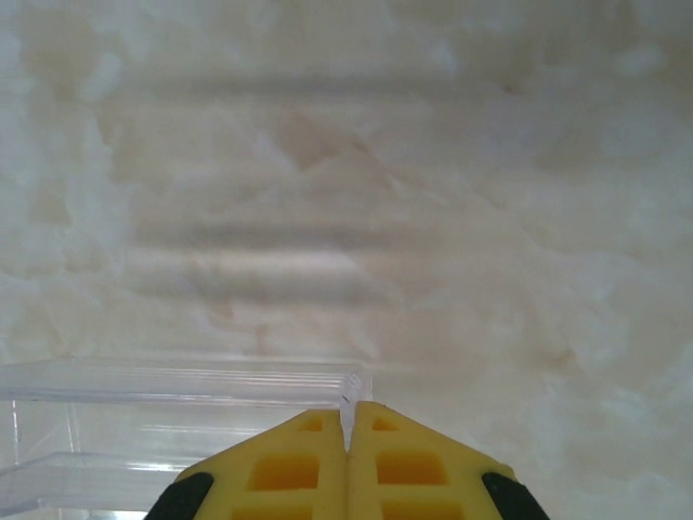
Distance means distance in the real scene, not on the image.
direct distance the spot at (52, 133)–the spot at (129, 354): 112 millimetres
direct distance the spot at (428, 187)–the spot at (439, 400): 96 millimetres
direct distance the spot at (650, 428)–the spot at (665, 76): 150 millimetres
the spot at (347, 95) camera distance: 187 millimetres
range to the spot at (129, 354): 206 millimetres
the spot at (665, 76) depth estimate: 174 millimetres
the spot at (650, 428) depth from viewpoint: 185 millimetres
